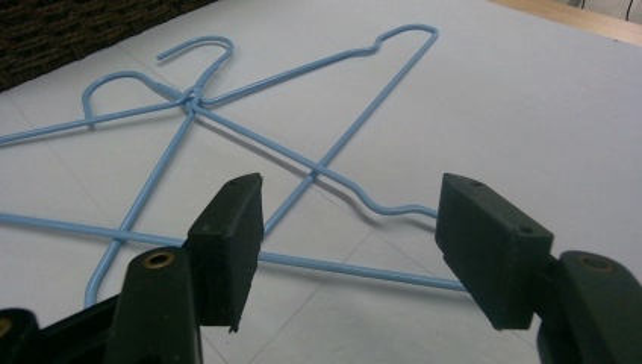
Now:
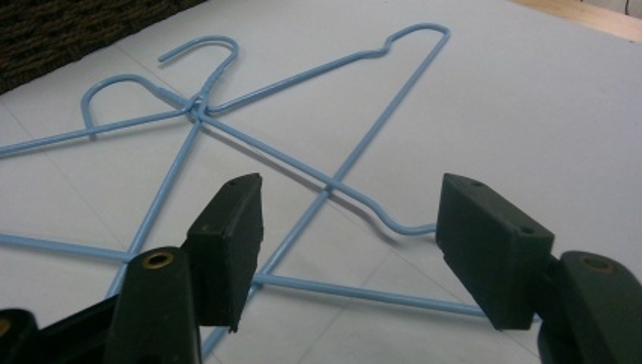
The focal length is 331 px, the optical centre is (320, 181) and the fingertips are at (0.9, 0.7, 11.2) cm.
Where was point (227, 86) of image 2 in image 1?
[221, 81]
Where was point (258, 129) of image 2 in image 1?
[249, 120]
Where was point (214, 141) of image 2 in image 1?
[205, 131]
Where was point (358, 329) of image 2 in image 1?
[336, 303]
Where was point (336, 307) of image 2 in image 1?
[317, 281]
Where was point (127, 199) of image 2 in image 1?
[121, 183]
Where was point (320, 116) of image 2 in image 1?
[309, 108]
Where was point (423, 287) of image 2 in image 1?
[401, 264]
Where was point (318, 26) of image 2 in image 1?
[312, 27]
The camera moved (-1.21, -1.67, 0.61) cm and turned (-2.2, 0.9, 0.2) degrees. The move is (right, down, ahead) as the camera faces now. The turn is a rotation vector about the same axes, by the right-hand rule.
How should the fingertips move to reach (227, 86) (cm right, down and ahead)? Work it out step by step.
Match in image 1: (221, 81)
Lens distortion: small
With the camera's turn undone = (221, 81) rotated by (2.2, -0.9, -0.2) degrees = (214, 67)
Shift in y = 67 − 86 = -19 px
Pixels from centre = 67 − 181 = -114 px
Depth = (focal length × move down − pixels from centre × move ahead) ÷ shift = (331 × (-1.67) − (-114) × 0.61) ÷ (-19) = (-552.77 − (-69.54)) ÷ (-19) = -483.23 ÷ (-19) = 25.4 cm
Right of the camera = (x − centre x) × depth ÷ focal length = (227 − 320) × 25.4 ÷ 331 = -7.1 cm
Down from the camera = (y − centre y) × depth ÷ focal length = (86 − 181) × 25.4 ÷ 331 = -7.3 cm
Offset = (right, down, depth) − fingertips = (-7.1, -7.3, 25.4) − (0.9, 0.7, 11.2) = (-8.0, -8.0, 14.2) cm
Between the fingers? no
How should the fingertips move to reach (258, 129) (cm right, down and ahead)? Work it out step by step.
Match in image 1: (249, 120)
Lens distortion: small
With the camera's turn undone = (249, 120) rotated by (2.2, -0.9, -0.2) degrees = (243, 107)
Shift in y = 107 − 129 = -22 px
Pixels from centre = 107 − 181 = -74 px
Depth = (focal length × move down − pixels from centre × move ahead) ÷ shift = (331 × (-1.67) − (-74) × 0.61) ÷ (-22) = (-552.77 − (-45.14)) ÷ (-22) = -507.63 ÷ (-22) = 23.1 cm
Right of the camera = (x − centre x) × depth ÷ focal length = (258 − 320) × 23.1 ÷ 331 = -4.3 cm
Down from the camera = (y − centre y) × depth ÷ focal length = (129 − 181) × 23.1 ÷ 331 = -3.6 cm
Offset = (right, down, depth) − fingertips = (-4.3, -3.6, 23.1) − (0.9, 0.7, 11.2) = (-5.2, -4.3, 11.9) cm
Between the fingers? no
